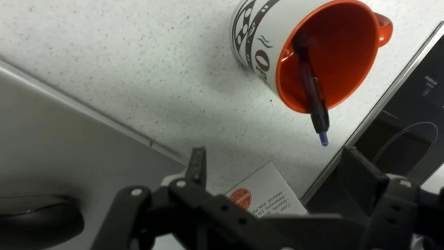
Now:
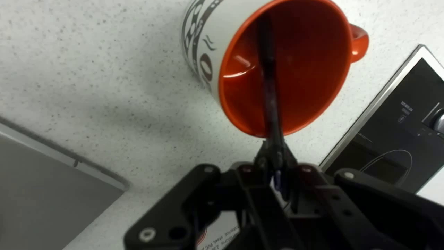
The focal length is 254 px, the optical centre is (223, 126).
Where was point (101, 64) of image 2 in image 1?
[168, 62]
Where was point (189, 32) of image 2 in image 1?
[241, 32]
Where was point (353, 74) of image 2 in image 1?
[378, 54]
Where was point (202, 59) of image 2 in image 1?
[257, 54]
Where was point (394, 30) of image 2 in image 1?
[416, 10]
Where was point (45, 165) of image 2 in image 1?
[129, 146]
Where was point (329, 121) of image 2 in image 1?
[357, 98]
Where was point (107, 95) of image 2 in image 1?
[172, 87]
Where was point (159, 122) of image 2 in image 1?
[211, 107]
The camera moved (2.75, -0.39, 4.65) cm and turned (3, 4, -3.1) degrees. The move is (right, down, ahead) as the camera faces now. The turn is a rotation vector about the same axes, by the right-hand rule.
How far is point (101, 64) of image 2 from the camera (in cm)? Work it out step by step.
Same point in image 1: (168, 62)
Lens distortion: small
Without the rotation = (168, 62) rotated by (-3, -4, 3.1) degrees = (153, 72)
Disparity in x = 153 − 101 = 52 px
Pixels from centre = 153 − 223 = -70 px
Depth = (focal length × move right − pixels from centre × move ahead) / disparity = (254 × 2.75 − (-70) × 4.65) / 52 = (698.5 − (-325.5)) / 52 = 1024 / 52 = 19.7 cm
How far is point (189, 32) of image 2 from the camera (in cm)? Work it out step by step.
Same point in image 1: (241, 32)
Lens distortion: small
Without the rotation = (241, 32) rotated by (-3, -4, 3.1) degrees = (228, 48)
Disparity in x = 228 − 189 = 39 px
Pixels from centre = 228 − 223 = 5 px
Depth = (focal length × move right − pixels from centre × move ahead) / disparity = (254 × 2.75 − 5 × 4.65) / 39 = (698.5 − 23.25) / 39 = 675.25 / 39 = 17.3 cm
